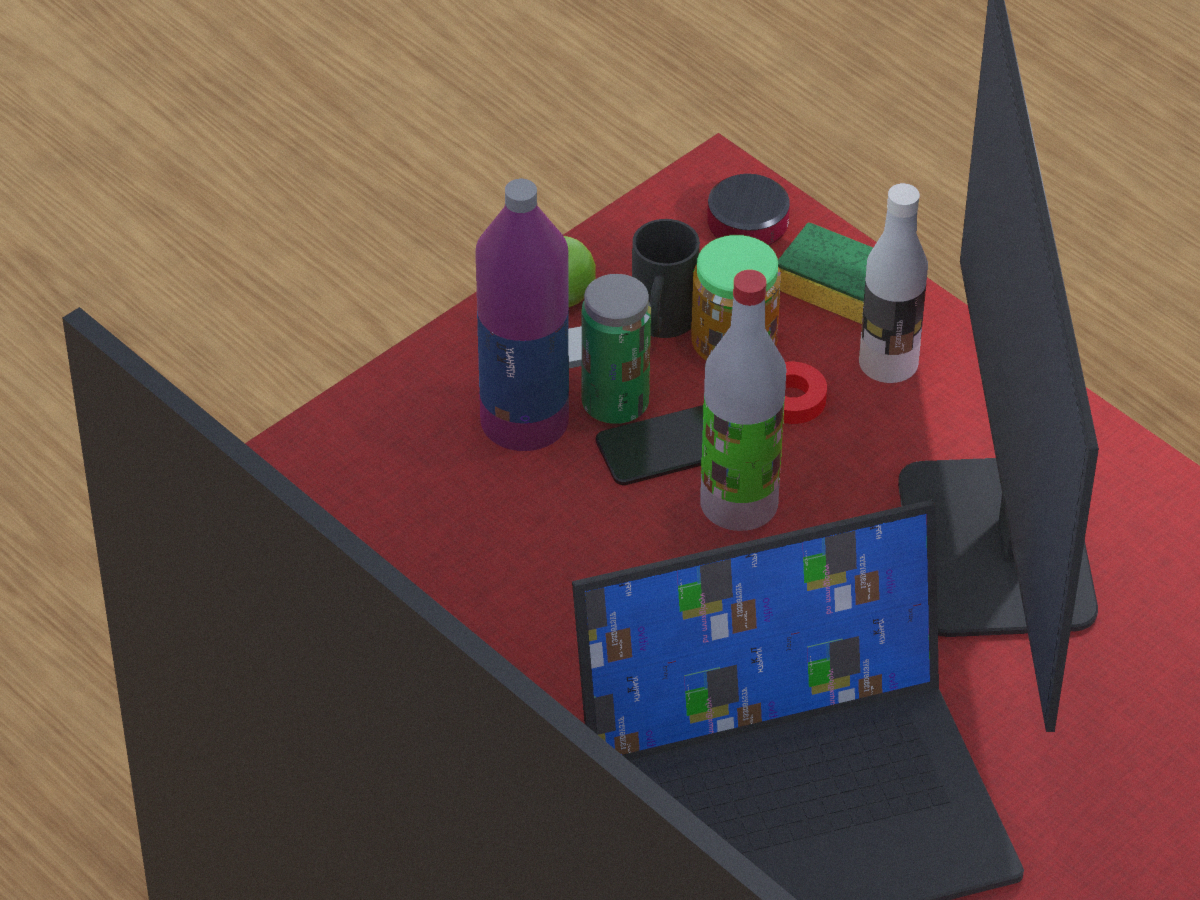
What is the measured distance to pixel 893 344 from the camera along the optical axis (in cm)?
358.0

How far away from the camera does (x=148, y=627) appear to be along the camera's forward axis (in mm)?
3507

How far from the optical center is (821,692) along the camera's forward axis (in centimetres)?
330.2

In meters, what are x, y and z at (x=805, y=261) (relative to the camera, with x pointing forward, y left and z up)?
(3.683, -0.210, 0.193)

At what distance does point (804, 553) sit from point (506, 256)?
41.9cm

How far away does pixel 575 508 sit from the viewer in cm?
350.4

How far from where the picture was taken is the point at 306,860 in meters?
3.516

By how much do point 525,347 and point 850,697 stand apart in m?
0.463

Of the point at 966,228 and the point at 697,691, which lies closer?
the point at 697,691

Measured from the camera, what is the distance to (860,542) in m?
3.224

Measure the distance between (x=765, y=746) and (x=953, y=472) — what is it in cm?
39.4

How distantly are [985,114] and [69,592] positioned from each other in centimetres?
166.3

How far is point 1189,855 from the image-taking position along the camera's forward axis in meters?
3.224

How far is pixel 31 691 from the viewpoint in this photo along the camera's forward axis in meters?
4.485

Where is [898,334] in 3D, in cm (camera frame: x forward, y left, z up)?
(357.0, -29.6, 11.4)

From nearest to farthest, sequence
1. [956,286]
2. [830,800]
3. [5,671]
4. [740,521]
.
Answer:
1. [830,800]
2. [740,521]
3. [5,671]
4. [956,286]

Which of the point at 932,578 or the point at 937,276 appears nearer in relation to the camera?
the point at 932,578
